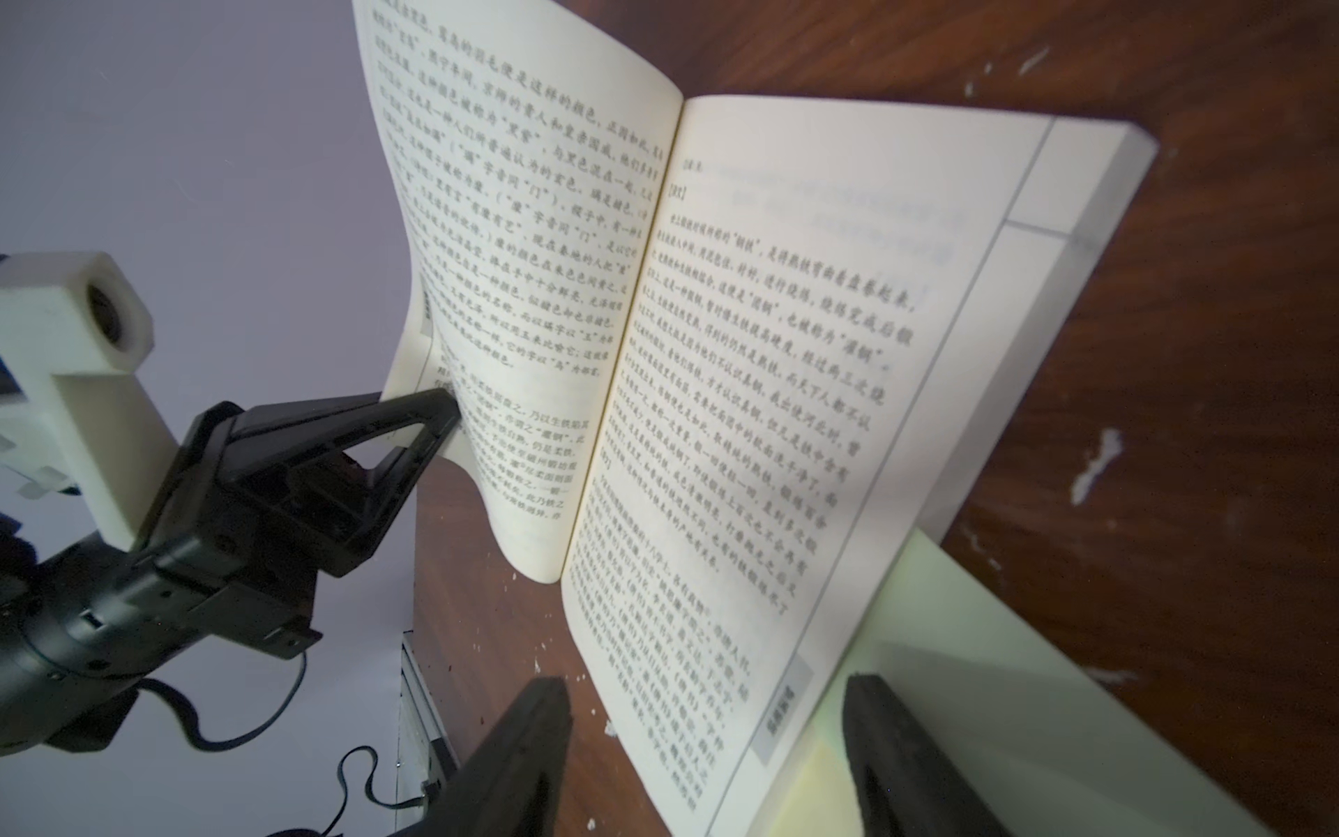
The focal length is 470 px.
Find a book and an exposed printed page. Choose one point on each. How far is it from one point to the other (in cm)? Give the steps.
Book: pixel (741, 303), depth ≈ 13.3 cm
Exposed printed page: pixel (774, 448), depth ≈ 12.4 cm
Difference in the image plane ≈ 3.9 cm
Depth difference = 13.3 − 12.4 = 0.9 cm
Straight-line distance = √(difference in the image plane² + depth difference²) = √(3.9² + 0.9²) = 4.0 cm
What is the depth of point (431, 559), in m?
0.490
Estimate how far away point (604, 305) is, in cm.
16.9
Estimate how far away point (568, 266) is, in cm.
15.8
